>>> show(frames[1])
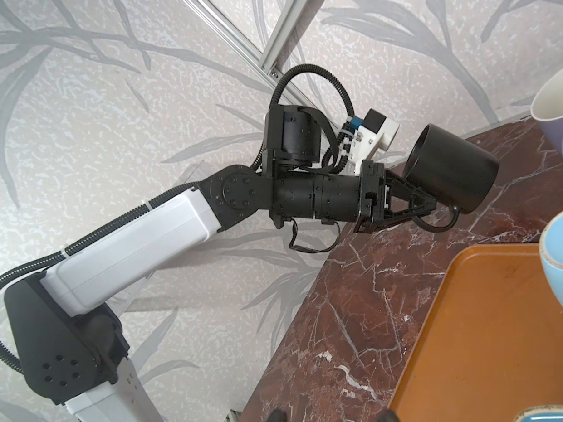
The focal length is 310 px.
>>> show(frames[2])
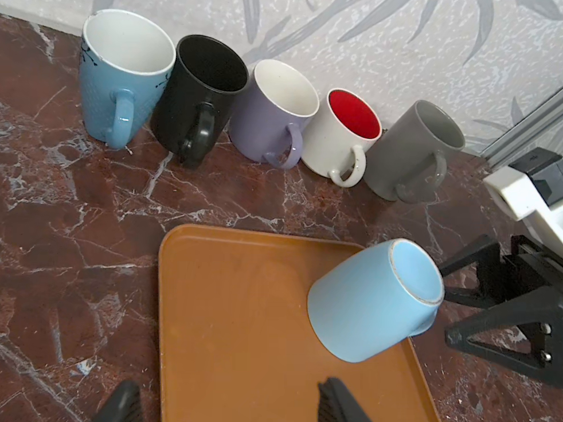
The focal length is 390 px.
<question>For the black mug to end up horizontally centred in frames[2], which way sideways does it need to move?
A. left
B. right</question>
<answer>B.</answer>
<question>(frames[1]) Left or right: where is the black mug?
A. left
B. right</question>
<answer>B.</answer>
